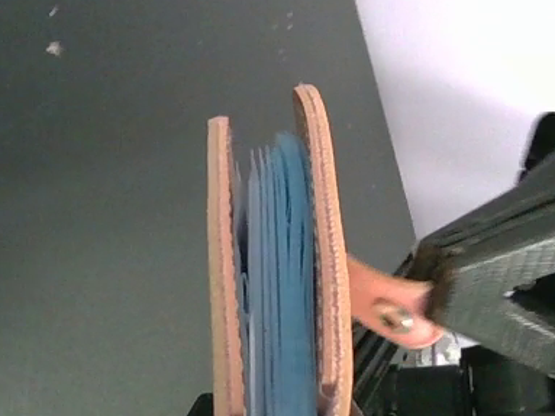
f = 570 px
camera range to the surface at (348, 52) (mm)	611
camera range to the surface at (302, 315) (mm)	79
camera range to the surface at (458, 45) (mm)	712
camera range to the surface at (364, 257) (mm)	531
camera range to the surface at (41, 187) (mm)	223
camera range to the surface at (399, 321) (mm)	117
